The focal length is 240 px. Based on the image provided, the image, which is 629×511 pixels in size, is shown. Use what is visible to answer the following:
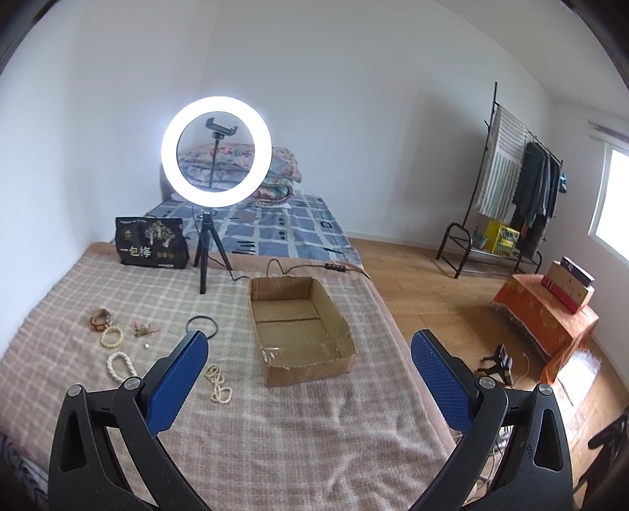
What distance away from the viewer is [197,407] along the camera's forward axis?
0.999ft

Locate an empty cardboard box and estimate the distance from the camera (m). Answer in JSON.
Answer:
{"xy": [300, 326], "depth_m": 0.521}

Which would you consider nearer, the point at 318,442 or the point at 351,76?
the point at 318,442

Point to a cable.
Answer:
(335,267)

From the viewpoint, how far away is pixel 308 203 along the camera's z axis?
1559 millimetres

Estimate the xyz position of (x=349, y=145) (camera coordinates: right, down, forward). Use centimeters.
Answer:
(29.7, -85.4, 163.0)

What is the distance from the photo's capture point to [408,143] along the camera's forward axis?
1.639m

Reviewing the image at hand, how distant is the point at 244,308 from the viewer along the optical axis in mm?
546

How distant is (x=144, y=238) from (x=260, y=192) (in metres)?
0.788

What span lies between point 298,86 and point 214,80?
2.016ft

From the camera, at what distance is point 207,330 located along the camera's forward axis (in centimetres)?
46.1

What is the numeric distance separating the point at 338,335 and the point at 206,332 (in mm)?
274

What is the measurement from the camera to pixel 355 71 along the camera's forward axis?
1.335 m

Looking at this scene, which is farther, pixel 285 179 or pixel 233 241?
pixel 285 179

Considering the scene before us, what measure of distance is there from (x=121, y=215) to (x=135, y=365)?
0.755 metres

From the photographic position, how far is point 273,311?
21.64 inches

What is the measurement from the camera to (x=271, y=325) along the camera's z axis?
50.6cm

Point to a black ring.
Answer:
(201, 325)

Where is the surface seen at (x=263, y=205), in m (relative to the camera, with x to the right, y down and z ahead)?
(-0.254, -0.308, 1.304)

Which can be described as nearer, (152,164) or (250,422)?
(250,422)
